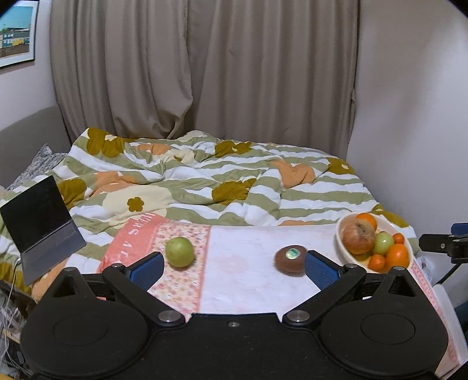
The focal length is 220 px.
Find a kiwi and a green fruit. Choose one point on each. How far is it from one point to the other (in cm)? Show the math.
Kiwi: pixel (290, 259), depth ~ 34.8 cm
Green fruit: pixel (180, 252), depth ~ 35.1 cm
Gap across the image ~ 18.5 cm
Depth gap = 35.1 - 34.8 = 0.3 cm
Total distance = sqrt(gap across the image**2 + depth gap**2) = sqrt(18.5**2 + 0.3**2) = 18.5 cm
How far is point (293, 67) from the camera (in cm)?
117.8
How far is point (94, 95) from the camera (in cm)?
115.0
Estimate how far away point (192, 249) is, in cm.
36.9
